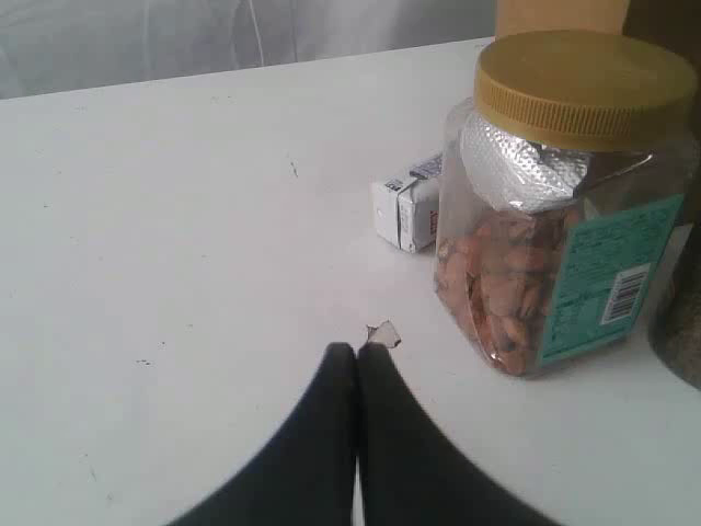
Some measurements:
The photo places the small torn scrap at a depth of 32 cm.
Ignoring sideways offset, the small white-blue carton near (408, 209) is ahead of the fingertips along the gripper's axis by 24 cm.
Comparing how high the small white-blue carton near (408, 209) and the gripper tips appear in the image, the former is higher.
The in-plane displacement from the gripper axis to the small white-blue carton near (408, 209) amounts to 4 cm to the right and 3 cm down.
